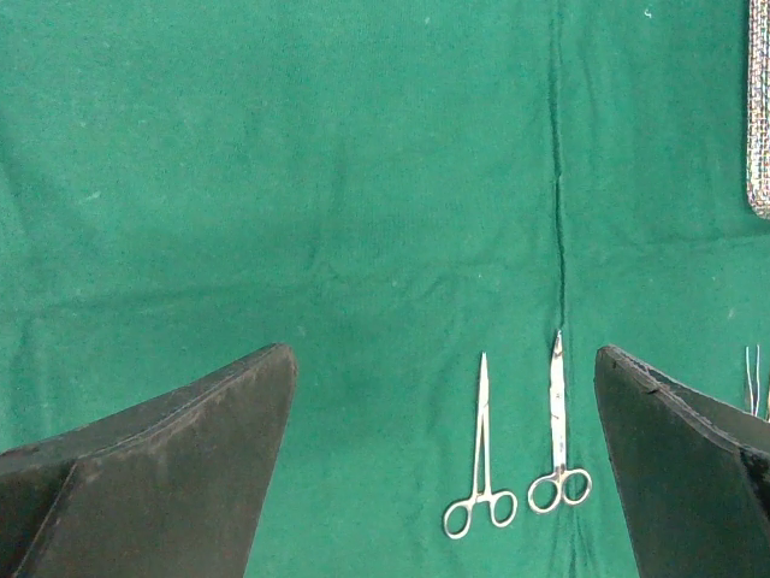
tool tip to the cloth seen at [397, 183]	18 centimeters
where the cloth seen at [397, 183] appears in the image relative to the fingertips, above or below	above
